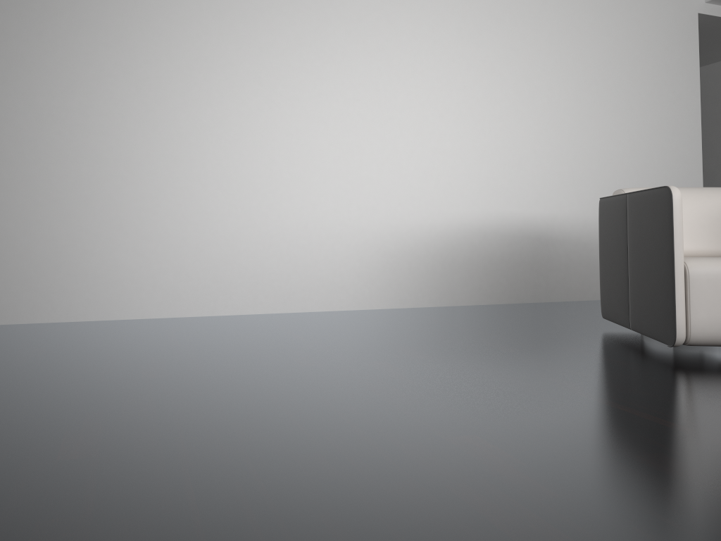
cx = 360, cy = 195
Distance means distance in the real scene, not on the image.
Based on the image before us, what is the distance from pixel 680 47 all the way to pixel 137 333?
4.49 m

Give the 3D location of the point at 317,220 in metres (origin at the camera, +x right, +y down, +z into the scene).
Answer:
(-0.26, 0.15, 3.78)

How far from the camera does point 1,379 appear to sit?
198cm

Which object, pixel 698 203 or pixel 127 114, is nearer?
pixel 698 203

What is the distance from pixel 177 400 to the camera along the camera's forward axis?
5.71 feet

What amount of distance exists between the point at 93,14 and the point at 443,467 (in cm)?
311

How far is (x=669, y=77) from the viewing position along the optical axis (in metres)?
4.86

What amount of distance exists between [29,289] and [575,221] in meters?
3.51

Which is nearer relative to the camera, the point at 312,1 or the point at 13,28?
the point at 13,28

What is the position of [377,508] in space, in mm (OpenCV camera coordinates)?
(28, 533, 1060)

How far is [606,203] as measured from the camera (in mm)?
3060

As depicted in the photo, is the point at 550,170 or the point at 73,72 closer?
the point at 73,72

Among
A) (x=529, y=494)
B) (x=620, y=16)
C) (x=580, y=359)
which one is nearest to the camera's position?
(x=529, y=494)

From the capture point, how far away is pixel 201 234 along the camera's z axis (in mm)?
3533

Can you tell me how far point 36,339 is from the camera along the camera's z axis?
8.98ft

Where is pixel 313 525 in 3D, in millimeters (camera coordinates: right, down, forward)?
(-75, 529, 997)

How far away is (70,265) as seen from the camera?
3288mm

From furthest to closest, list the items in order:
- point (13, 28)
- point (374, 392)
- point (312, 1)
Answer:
point (312, 1) → point (13, 28) → point (374, 392)

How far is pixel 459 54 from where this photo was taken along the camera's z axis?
4.20 m

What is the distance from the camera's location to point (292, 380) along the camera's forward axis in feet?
6.50

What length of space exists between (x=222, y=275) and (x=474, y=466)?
8.29 ft

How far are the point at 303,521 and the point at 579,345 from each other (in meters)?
1.92

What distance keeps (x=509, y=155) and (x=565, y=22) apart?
1.12 m
